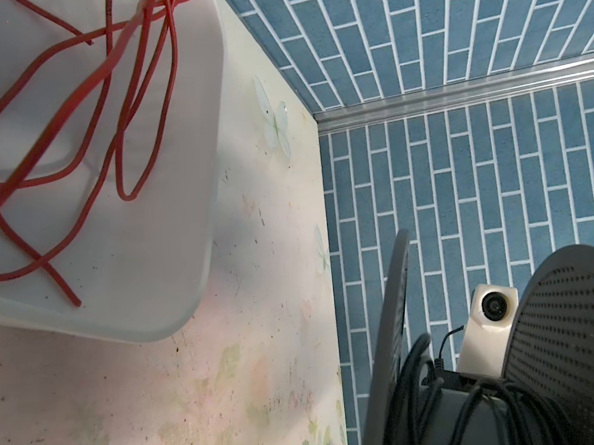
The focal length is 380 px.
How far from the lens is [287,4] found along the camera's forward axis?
1.744 feet

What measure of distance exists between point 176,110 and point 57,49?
66mm

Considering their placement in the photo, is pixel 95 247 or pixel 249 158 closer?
pixel 95 247

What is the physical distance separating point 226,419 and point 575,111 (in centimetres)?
75.7

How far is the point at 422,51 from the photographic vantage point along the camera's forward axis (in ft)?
2.05

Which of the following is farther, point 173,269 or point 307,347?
point 307,347

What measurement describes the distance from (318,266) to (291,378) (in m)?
0.20

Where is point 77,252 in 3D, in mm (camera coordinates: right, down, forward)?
(-118, 18, 234)

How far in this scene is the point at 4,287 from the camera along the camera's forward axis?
19.7 cm

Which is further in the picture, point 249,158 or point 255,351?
point 249,158

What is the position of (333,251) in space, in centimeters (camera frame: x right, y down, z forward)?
(8.1, 6.1, 79.2)

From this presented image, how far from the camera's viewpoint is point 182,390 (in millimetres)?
294

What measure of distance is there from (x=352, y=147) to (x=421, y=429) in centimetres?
72.8

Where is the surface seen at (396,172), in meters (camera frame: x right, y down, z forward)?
(0.208, -0.092, 0.764)

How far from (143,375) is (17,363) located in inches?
3.09

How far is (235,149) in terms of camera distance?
1.422ft

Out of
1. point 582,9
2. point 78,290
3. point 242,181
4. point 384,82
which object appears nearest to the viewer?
point 78,290

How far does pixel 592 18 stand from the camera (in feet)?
1.80

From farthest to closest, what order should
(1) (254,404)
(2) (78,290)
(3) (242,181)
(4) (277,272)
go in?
1. (4) (277,272)
2. (3) (242,181)
3. (1) (254,404)
4. (2) (78,290)

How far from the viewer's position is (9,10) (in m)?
0.23

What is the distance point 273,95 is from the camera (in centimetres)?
56.5

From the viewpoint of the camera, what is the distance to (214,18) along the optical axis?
30.1 cm

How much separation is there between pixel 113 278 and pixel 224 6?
13.41 inches
